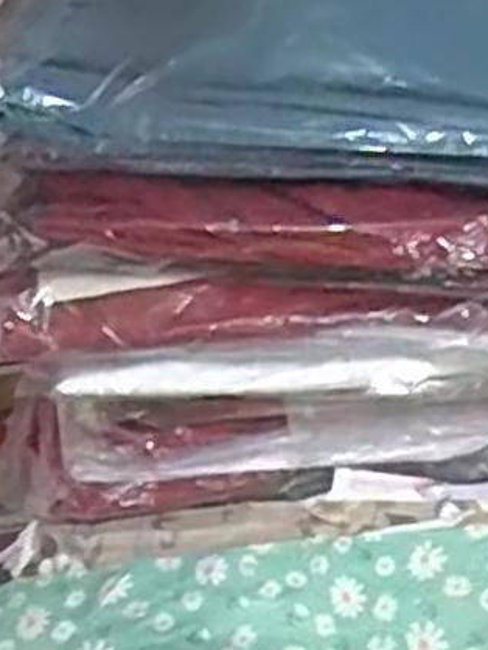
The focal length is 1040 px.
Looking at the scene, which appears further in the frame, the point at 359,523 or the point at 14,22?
the point at 359,523

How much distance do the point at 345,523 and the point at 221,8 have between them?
0.240 metres

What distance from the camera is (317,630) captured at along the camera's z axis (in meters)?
0.454

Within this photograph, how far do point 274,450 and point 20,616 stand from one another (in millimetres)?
140

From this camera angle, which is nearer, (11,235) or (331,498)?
(11,235)

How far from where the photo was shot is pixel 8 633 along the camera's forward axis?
0.468 m

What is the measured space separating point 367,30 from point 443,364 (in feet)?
0.494

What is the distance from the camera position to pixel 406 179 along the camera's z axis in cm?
45.6

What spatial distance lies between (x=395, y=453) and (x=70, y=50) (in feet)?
0.769

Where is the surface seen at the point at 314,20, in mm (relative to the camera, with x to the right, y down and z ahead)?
(31, -131, 458)

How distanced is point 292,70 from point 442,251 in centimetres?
10.0

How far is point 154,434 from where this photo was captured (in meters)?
0.505

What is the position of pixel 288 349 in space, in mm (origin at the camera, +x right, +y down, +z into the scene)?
(20, 11, 469)

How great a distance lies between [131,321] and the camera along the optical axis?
46.4cm

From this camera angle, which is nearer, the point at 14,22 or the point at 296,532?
the point at 14,22

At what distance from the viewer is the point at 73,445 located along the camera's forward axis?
525mm

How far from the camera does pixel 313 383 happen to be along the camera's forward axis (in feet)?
1.569

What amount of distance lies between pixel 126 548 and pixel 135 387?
0.092m

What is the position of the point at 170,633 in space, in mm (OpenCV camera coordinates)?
(-32, 135, 453)

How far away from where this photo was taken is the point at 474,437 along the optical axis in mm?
495

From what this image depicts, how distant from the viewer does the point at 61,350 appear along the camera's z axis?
0.470 meters
